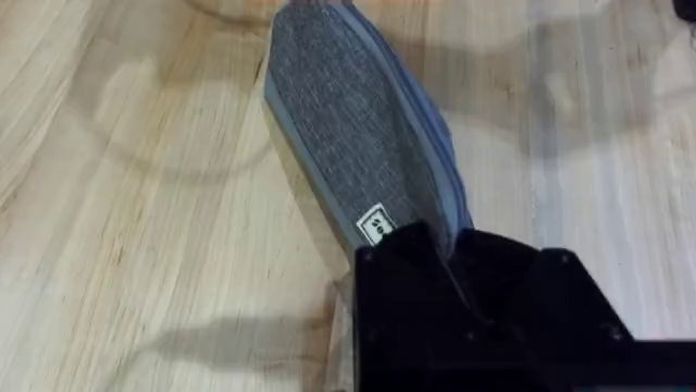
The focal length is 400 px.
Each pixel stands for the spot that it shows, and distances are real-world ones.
The straight-line distance between pixel column 149, row 316 and pixel column 455, row 71 is 300 mm.
Measured in 3D, the distance from pixel column 83, row 331 to pixel column 86, row 160 is 119 mm.
In camera coordinates, pixel column 446, row 68 has a depth of 342 mm.
